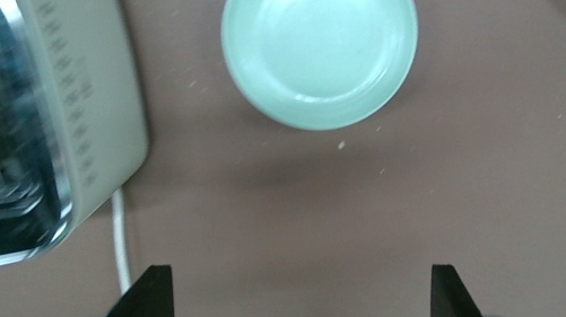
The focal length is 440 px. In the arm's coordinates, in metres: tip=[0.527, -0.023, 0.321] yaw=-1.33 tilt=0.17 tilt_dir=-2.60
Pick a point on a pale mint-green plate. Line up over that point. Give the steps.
Pale mint-green plate: pixel (321, 21)
Where the gripper would land: (307, 92)
Error right in the image ≈ 0.018 m
Error up in the image ≈ 0.076 m
Image right, in the arm's axes = (cos(yaw), sin(yaw)) = (cos(-1.33), sin(-1.33)) = (0.238, -0.971)
Image up, in the arm's axes = (-sin(yaw), cos(yaw)) = (0.971, 0.238)
Move = error right × image right + error up × image up = 0.018 × (0.238, -0.971) + 0.076 × (0.971, 0.238) = (0.078, 0.001) m
Target = tip + move = (0.527, -0.023) + (0.078, 0.001) = (0.605, -0.022) m
Length of the move = √(0.078² + 0.001²) = 0.078 m
Lined up before moving (within 0.02 m)? 0.078 ≥ 0.02, so no
